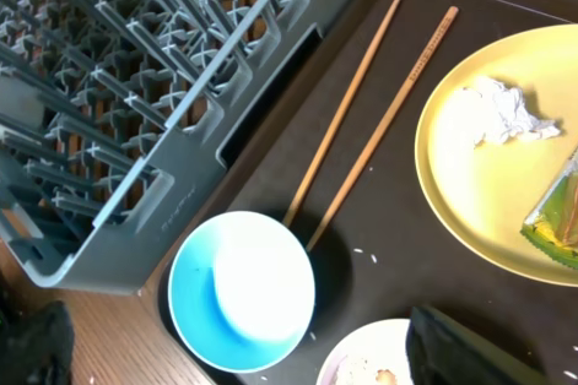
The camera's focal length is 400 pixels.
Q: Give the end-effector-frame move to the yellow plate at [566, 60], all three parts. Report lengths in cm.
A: right 23.5 cm, then up 4.0 cm, then forward 22.5 cm
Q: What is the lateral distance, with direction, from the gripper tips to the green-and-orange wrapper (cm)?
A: right 22.1 cm
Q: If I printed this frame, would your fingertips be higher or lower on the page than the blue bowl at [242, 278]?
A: lower
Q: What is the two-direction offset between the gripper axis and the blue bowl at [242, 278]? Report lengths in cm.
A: right 0.6 cm, then down 14.1 cm
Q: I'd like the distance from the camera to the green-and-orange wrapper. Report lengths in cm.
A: 25.7 cm
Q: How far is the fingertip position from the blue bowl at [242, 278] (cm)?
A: 25.4 cm
